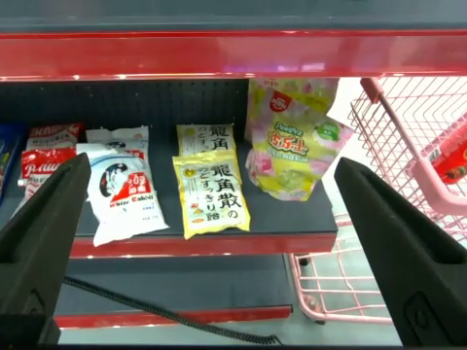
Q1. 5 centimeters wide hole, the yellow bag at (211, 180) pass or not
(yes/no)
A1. No.

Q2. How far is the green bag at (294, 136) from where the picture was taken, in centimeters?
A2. Approx. 55.1 centimeters.

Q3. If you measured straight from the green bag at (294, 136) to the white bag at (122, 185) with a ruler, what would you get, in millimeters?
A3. Approx. 322 millimeters.

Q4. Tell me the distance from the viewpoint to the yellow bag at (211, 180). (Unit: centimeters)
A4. Approx. 64.0 centimeters.

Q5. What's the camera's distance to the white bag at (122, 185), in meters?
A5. Approx. 0.595 meters.

